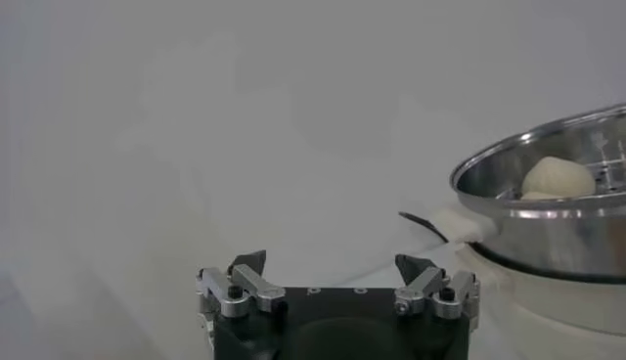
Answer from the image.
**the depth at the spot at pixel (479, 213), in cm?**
32.8cm

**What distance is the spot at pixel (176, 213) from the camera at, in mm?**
626mm

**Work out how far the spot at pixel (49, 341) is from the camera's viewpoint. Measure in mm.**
640mm

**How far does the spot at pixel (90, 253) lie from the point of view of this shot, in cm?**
62.1cm

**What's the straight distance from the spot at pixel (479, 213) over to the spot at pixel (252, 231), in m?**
0.442m

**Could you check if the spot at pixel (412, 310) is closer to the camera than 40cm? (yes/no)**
yes

